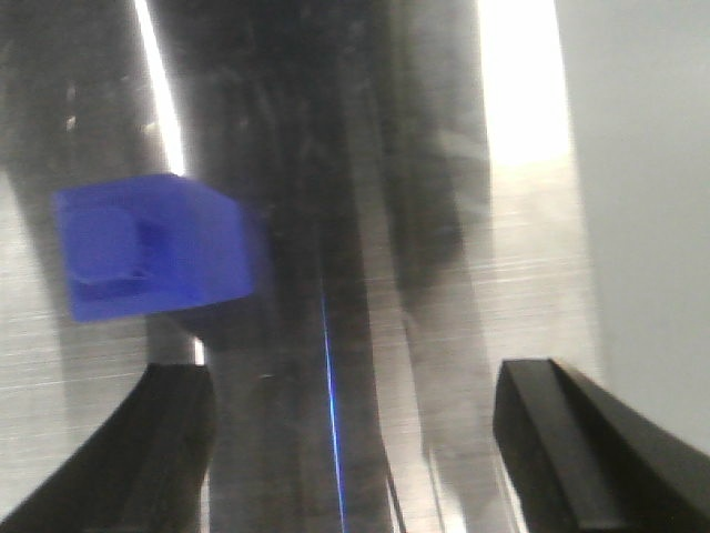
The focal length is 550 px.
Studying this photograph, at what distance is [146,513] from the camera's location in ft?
0.246

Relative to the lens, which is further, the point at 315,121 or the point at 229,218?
the point at 315,121

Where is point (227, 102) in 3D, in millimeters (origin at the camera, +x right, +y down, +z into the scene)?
(-60, -69, 261)

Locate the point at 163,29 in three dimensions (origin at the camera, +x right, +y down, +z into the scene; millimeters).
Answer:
(-91, -105, 265)

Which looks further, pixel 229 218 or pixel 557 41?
pixel 557 41

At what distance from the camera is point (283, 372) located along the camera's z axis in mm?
251

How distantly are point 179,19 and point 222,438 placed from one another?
19.6 centimetres

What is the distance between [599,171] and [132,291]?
0.204 m

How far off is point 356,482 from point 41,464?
14.2cm

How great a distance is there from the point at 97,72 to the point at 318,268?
0.141 meters

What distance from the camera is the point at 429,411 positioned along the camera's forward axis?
0.247 m

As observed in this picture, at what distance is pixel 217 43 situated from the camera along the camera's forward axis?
0.263 meters

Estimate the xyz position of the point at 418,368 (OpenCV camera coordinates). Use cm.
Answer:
(2.9, 5.4, 24.8)

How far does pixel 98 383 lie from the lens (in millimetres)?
252

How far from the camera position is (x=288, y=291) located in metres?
0.253

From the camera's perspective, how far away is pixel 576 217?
0.252 meters

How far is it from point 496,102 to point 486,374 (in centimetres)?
12.5

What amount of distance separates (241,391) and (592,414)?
18.9 cm

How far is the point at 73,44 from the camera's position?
0.871ft

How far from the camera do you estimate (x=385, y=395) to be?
0.248 metres
